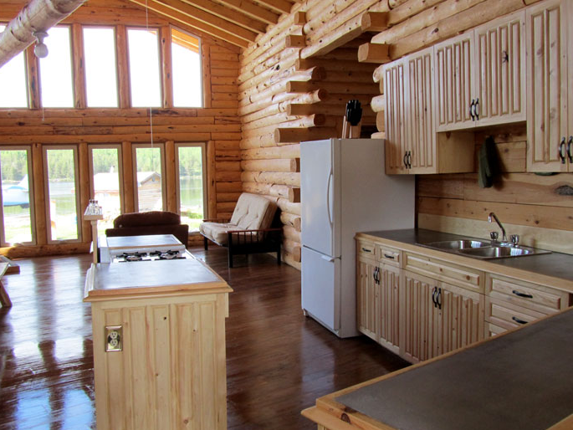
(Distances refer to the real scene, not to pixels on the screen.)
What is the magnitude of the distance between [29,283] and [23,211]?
9.66ft

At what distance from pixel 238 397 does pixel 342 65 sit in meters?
4.63

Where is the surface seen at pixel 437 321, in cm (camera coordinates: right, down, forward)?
(100, 71, 342)

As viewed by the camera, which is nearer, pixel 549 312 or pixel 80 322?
pixel 549 312

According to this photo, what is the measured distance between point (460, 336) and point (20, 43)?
14.5ft

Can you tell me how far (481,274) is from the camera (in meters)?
3.02

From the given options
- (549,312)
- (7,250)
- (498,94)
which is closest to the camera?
(549,312)

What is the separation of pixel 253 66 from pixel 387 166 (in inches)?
213

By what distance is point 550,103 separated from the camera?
2.80m

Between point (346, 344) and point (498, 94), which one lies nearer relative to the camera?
point (498, 94)

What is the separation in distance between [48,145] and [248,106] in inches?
147

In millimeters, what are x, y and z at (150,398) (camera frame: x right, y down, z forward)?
(-660, 889, 2459)

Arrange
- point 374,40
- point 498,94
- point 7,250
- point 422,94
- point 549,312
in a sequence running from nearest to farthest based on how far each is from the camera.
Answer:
point 549,312 → point 498,94 → point 422,94 → point 374,40 → point 7,250

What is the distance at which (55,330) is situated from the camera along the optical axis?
188 inches

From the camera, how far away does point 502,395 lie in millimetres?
1266

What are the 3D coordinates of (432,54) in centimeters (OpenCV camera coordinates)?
(107, -117, 379)

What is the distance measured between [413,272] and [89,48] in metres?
8.21

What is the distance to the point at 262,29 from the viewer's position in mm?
8394

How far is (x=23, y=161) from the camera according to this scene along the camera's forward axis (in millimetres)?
9227

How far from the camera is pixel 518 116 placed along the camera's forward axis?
9.87ft

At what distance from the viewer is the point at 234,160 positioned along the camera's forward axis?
10389mm

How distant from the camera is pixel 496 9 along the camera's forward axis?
343 centimetres

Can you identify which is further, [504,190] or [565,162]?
[504,190]
